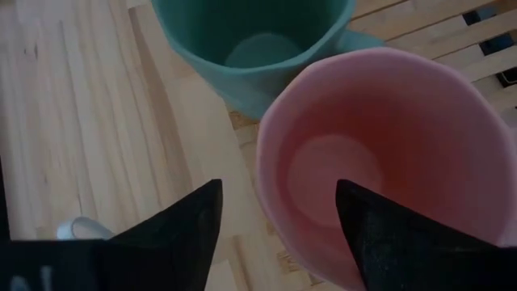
- Which side edge of the image, left or right, would the pink mug near 380,121 reach if pushed sideways along the longest route out?
[A] left [B] right
- [A]
- On the horizontal interval spanning the centers of the pink mug near 380,121 and the green mug near 248,41, which end, right or left, is the pink mug near 380,121 at?
[A] right [B] left
- [A]
- If this photo were turned upside down, which would then appear higher in it: the green mug near 248,41 or the pink mug near 380,121?
[A] the pink mug [B] the green mug
- [A]
